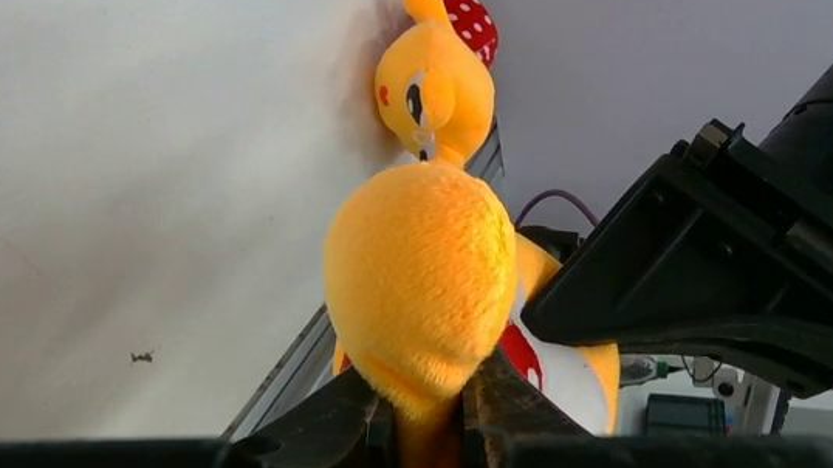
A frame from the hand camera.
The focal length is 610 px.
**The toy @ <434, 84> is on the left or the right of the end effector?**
left

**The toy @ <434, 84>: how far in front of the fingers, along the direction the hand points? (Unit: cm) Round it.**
28 cm

